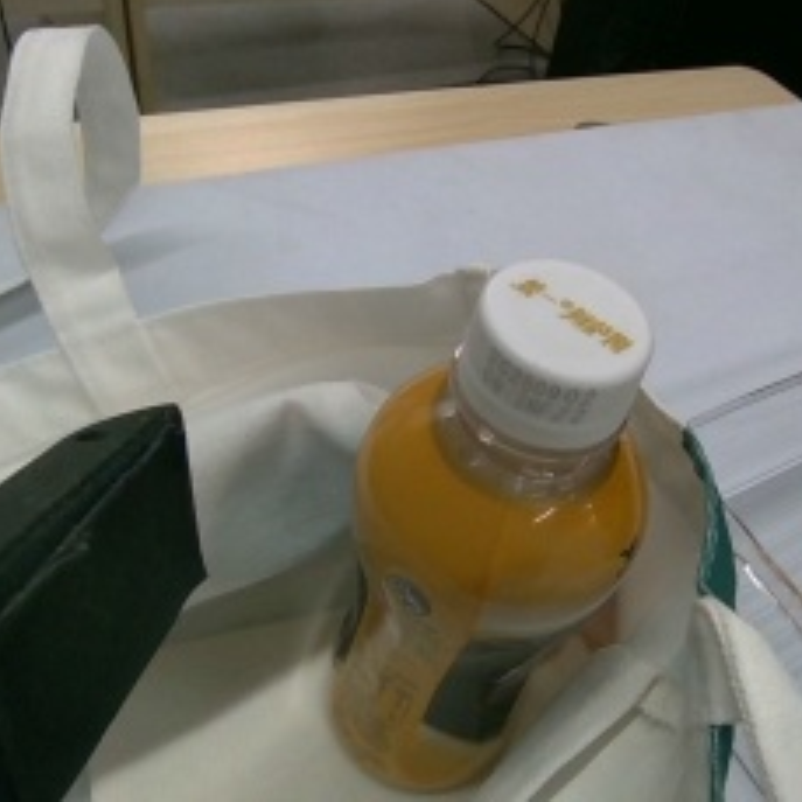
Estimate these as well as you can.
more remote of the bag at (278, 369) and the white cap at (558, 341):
The bag
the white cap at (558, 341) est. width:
3 centimeters
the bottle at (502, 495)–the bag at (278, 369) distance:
13 centimeters
